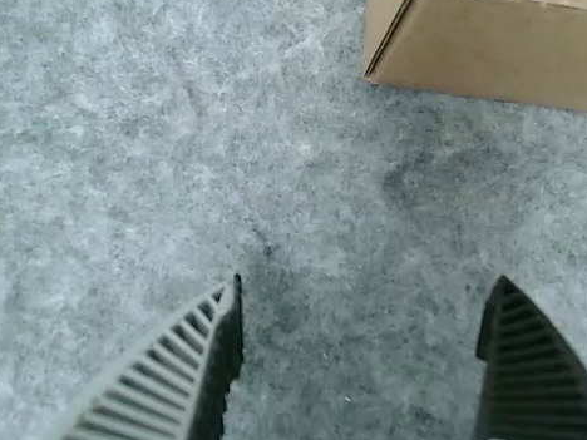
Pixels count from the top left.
the spot at pixel (266,426) depth (from camera) (centimeters): 14
depth of the spot at pixel (75,325) (centimeters): 14
measured distance the spot at pixel (266,426) to the spot at pixel (246,148) (centimeters): 7
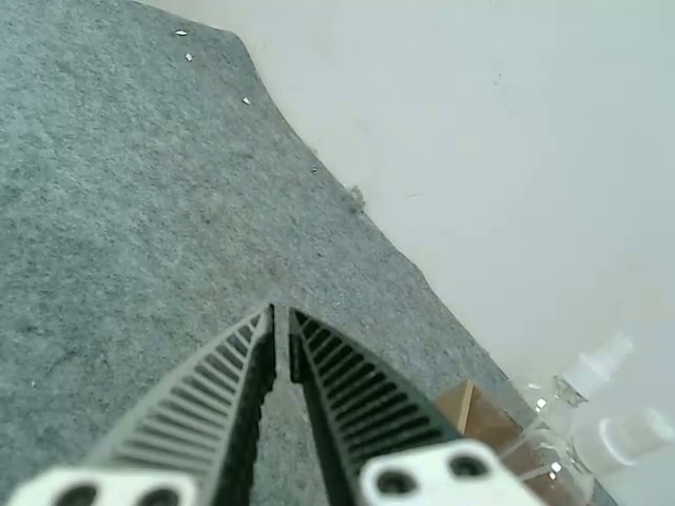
the spot at pixel (437,348) depth (from camera) (centimeters): 41
depth of the spot at pixel (618,103) (centimeters): 39
measured distance the spot at pixel (108,260) to the spot at pixel (333,78) (centimeters): 37
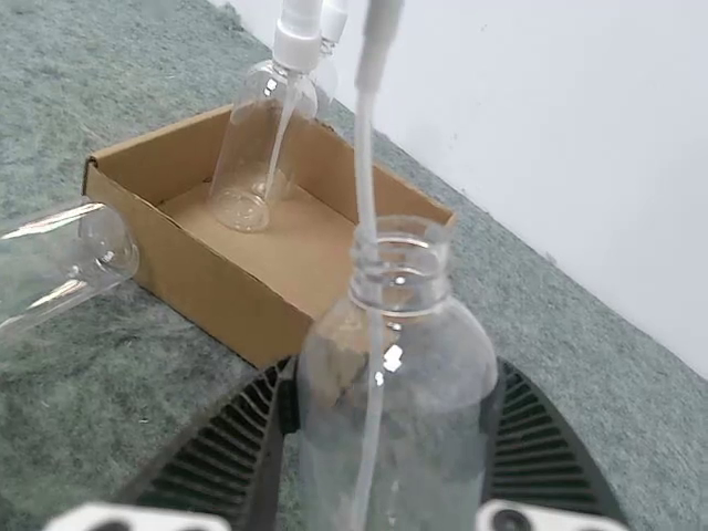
the spot at pixel (310,95) depth (from camera) (centimeters): 27
depth of the spot at pixel (155,320) (centimeters): 24
measured distance the spot at pixel (310,95) to the spot at pixel (455,81) (centimeters): 21
